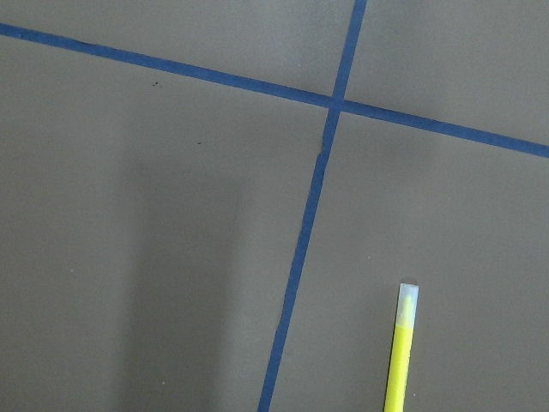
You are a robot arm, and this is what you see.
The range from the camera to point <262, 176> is 35.0 cm.
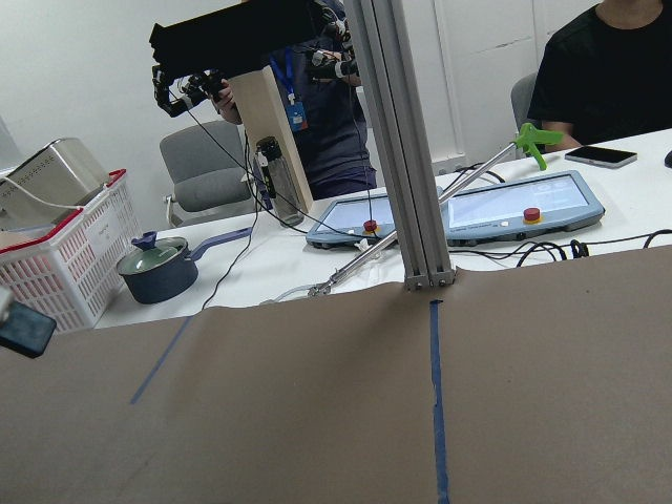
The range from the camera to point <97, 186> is 125.4 cm.
